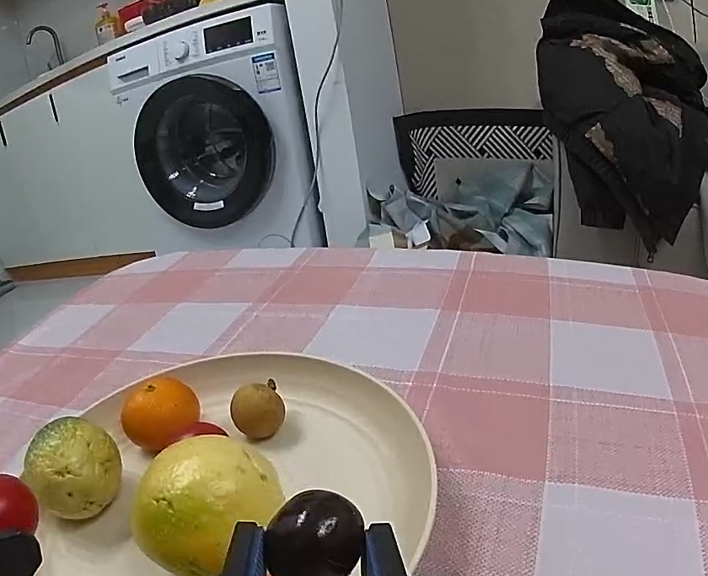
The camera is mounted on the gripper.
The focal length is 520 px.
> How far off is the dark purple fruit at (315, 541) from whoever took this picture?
About 10 cm.
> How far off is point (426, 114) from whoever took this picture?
About 172 cm.
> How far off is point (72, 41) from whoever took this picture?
About 217 cm.
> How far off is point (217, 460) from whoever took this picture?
About 16 cm.
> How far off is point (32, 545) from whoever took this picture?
About 12 cm.
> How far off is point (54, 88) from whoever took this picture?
About 168 cm.
